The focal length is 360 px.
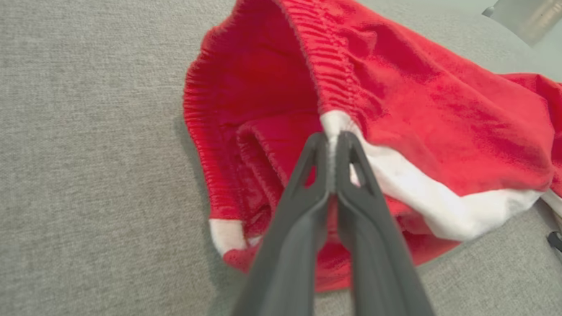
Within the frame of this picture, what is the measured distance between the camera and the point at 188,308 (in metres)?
0.138

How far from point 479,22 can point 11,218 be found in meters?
0.598

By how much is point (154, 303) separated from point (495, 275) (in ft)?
0.600

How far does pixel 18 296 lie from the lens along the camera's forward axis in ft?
0.404

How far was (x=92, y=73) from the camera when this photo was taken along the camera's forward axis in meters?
0.181

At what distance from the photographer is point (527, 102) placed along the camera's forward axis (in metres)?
0.222

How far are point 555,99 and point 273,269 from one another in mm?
302

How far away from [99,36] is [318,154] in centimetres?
16.5

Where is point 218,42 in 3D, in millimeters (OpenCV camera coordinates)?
(-24, -45, 137)

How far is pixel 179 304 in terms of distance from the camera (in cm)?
13.8

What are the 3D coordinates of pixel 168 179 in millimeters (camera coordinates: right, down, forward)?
(-48, 9, 162)

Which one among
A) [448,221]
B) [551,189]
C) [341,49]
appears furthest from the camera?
[551,189]

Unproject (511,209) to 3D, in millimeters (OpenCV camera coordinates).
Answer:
(120, 27, 174)

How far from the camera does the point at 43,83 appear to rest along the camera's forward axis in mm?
168

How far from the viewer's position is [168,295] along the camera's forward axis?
0.452 feet

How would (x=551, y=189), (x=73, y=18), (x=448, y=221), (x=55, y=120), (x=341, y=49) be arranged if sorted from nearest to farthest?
(x=341, y=49) → (x=448, y=221) → (x=55, y=120) → (x=73, y=18) → (x=551, y=189)

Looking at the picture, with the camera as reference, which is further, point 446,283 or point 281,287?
point 446,283

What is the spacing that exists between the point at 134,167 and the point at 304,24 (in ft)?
0.326

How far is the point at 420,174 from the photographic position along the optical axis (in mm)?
125

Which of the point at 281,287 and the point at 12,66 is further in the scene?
the point at 12,66

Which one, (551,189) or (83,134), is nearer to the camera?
(83,134)

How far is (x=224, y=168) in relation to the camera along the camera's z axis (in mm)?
164

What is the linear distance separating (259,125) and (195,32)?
107 mm
